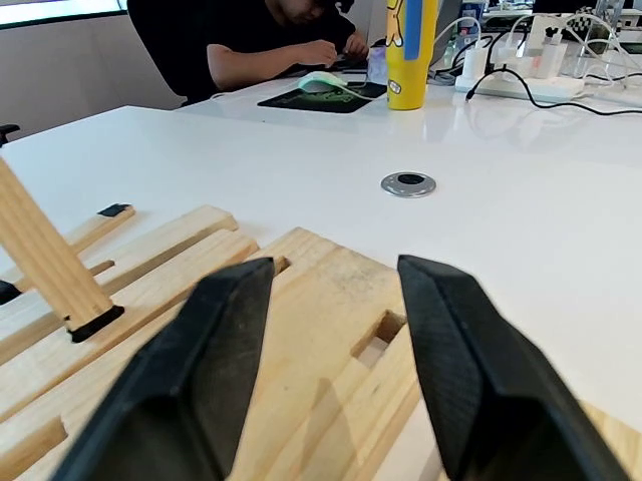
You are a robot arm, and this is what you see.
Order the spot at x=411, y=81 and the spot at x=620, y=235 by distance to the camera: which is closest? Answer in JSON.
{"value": "spot at x=620, y=235"}
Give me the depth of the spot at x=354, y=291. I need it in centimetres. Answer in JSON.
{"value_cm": 18.3}
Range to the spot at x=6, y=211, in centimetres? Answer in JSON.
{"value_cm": 14.1}
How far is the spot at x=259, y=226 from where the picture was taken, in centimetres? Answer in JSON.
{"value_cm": 29.3}
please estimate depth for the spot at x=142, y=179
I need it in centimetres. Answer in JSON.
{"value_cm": 39.9}
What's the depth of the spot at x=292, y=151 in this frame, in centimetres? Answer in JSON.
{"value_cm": 44.5}
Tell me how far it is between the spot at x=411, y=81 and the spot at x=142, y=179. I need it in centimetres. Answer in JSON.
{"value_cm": 46.5}
